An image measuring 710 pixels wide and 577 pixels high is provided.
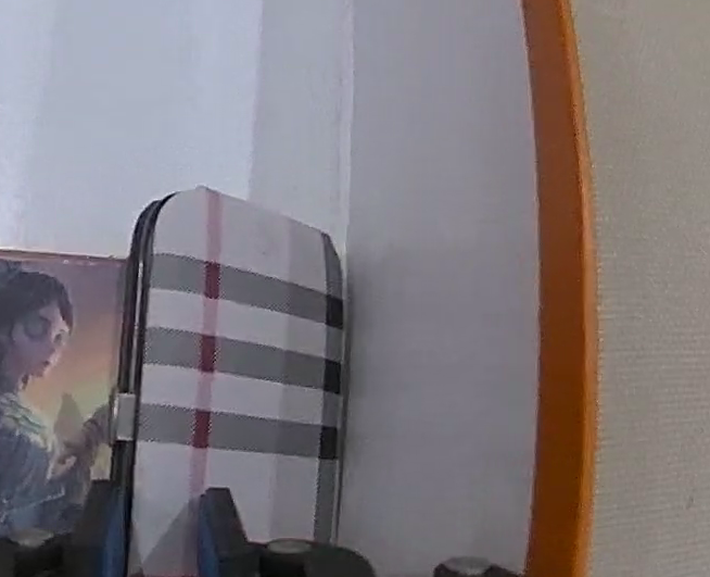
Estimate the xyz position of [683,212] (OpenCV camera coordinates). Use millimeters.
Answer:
(111, -26, 256)

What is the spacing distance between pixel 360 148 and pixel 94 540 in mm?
138

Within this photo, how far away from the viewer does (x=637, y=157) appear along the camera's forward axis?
258 mm

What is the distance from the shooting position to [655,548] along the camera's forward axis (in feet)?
0.719

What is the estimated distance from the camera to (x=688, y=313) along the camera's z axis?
0.802ft

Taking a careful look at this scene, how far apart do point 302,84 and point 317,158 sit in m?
0.022

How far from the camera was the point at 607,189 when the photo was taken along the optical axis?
251 millimetres

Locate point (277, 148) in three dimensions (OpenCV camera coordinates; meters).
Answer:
(-0.020, -0.037, 0.215)

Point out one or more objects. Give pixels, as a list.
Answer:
- plaid case (242,342)
- picture box (4,386)

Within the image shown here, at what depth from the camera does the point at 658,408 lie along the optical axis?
0.761 ft

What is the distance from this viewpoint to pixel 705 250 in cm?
25.4

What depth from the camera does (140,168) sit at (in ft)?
0.662

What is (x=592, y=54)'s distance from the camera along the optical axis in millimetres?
267
